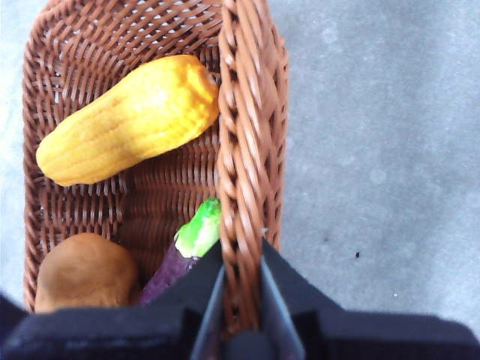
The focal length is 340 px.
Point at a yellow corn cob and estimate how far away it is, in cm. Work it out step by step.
Position in the image: (127, 120)
Edges: (107, 91), (146, 159)
Size in the image = √((146 − 107)² + (159 − 91)²) = 78 px
True size ≈ 4.1 cm
Depth = focal length × true size ÷ size in the image = 340 × 4.1 ÷ 78 = 17.9 cm
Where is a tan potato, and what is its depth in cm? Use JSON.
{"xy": [86, 270], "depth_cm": 18.2}
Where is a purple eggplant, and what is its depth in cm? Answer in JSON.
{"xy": [169, 273], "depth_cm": 16.1}
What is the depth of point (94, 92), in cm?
23.7
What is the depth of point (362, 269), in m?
0.24
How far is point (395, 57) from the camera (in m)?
0.26
